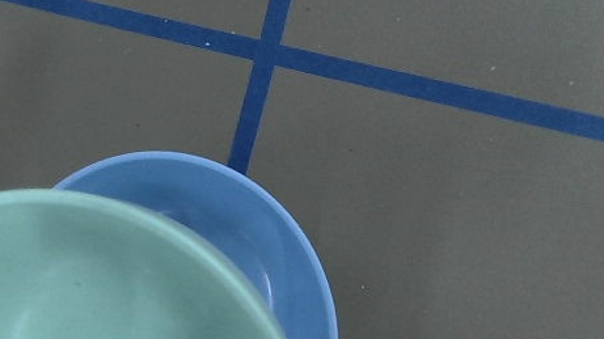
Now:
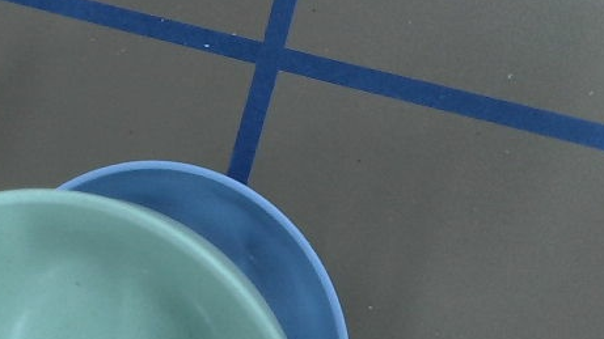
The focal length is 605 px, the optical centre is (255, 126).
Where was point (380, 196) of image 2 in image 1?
[371, 184]
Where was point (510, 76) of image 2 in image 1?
[493, 68]
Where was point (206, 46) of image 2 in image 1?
[206, 44]
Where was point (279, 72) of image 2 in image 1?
[275, 68]
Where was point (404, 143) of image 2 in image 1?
[393, 133]
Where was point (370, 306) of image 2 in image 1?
[362, 288]
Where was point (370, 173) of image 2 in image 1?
[361, 162]
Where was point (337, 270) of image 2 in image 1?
[331, 253]
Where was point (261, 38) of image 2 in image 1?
[258, 36]
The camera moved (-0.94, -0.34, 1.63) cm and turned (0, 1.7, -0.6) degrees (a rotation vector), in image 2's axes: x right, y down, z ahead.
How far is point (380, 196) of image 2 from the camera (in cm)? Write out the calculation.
Match in image 1: (371, 184)
Lens distortion: small
With the camera's turn undone = (371, 184) rotated by (0, -1.7, 0.6) degrees = (352, 185)
Parallax in x = 352 − 380 = -28 px
Pixels from centre = 352 − 255 = 97 px
Depth = (focal length × move right − pixels from centre × move ahead) / parallax = (605 × (-0.94) − 97 × 1.63) / (-28) = (-568.7 − 158.11) / (-28) = -726.81 / (-28) = 26.0 cm
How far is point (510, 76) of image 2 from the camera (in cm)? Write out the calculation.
Match in image 1: (493, 68)
Lens distortion: small
With the camera's turn undone = (493, 68) rotated by (0, -1.7, 0.6) degrees = (473, 71)
Parallax in x = 473 − 510 = -37 px
Pixels from centre = 473 − 255 = 218 px
Depth = (focal length × move right − pixels from centre × move ahead) / parallax = (605 × (-0.94) − 218 × 1.63) / (-37) = (-568.7 − 355.34) / (-37) = -924.04 / (-37) = 25.0 cm
